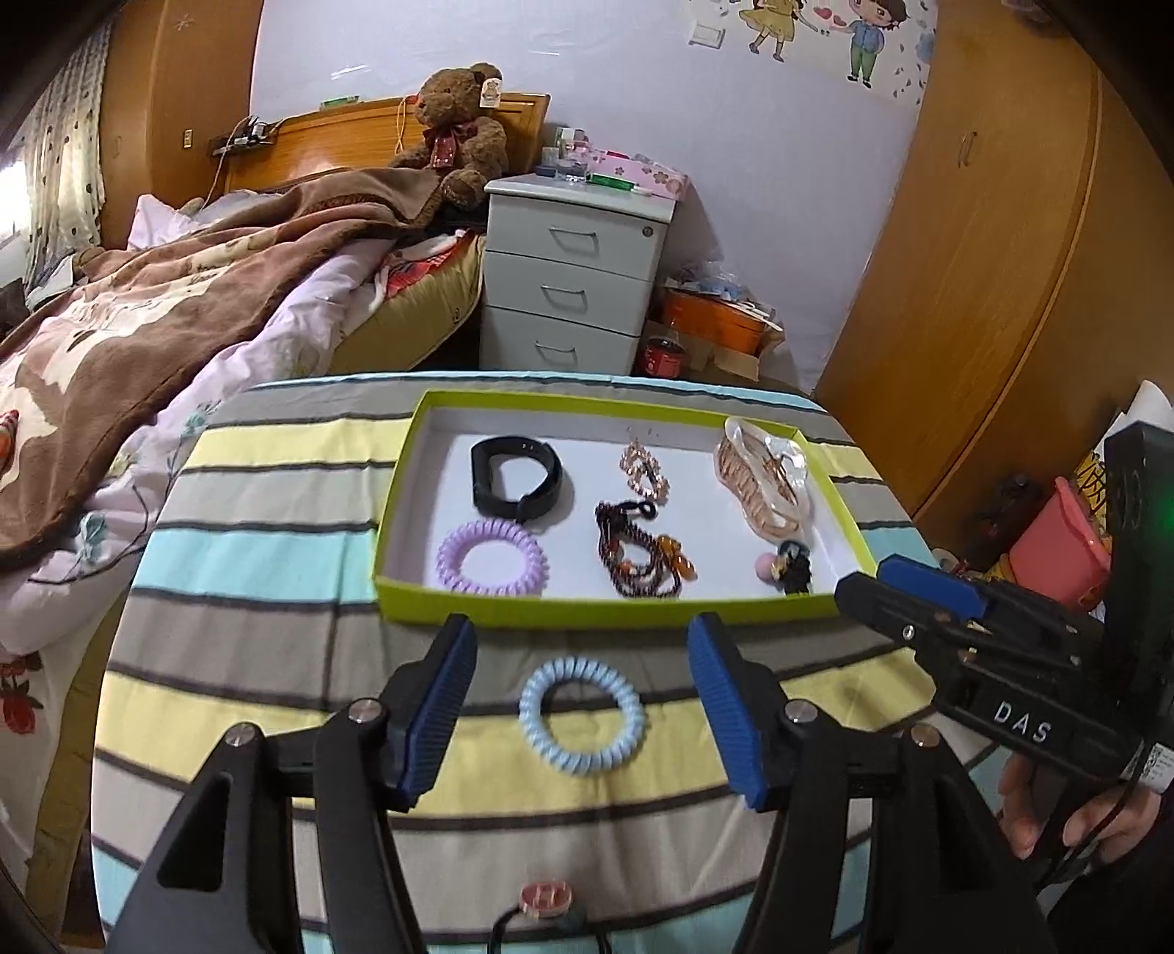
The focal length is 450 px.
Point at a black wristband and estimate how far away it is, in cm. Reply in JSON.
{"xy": [540, 501], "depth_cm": 24.6}
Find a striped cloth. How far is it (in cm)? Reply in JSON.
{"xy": [250, 614], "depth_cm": 18.0}
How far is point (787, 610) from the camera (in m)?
0.219
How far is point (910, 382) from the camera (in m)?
0.749
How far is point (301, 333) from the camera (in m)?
0.483
